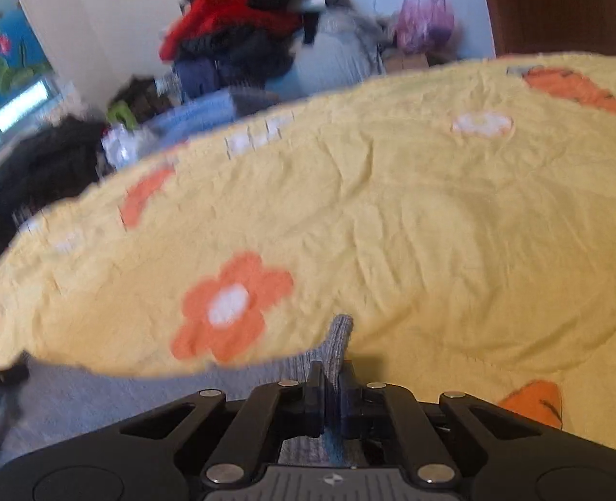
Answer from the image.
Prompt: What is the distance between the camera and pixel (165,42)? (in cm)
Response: 153.0 centimeters

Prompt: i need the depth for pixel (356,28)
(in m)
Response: 1.462 meters

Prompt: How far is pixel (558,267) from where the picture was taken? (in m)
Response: 0.164 meters

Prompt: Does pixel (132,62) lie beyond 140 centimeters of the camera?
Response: yes

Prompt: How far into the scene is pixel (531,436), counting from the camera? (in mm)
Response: 61 millimeters

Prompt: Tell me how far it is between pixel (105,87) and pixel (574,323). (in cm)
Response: 310.6 centimeters

